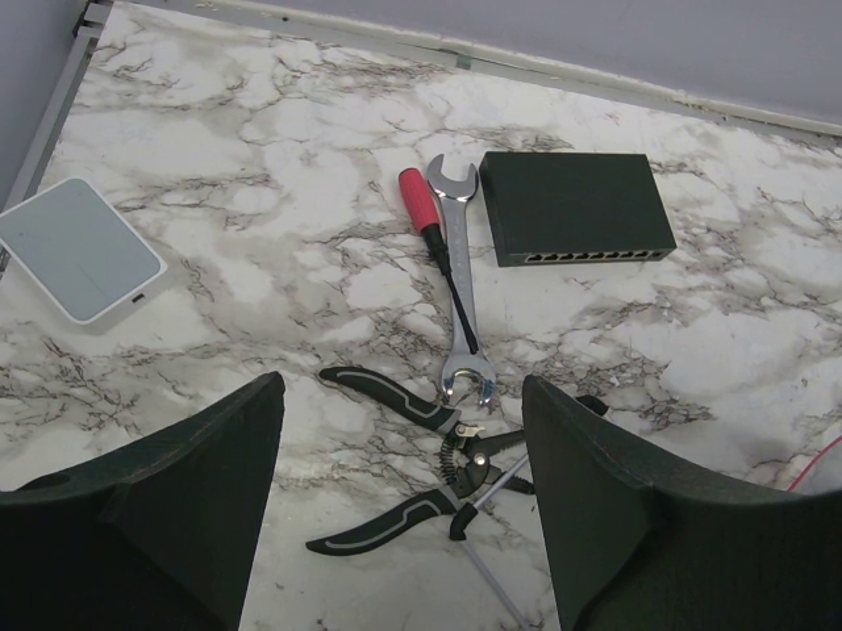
the wrench distance along gripper axis (inches):
11
the wrench horizontal side vs hand:
right
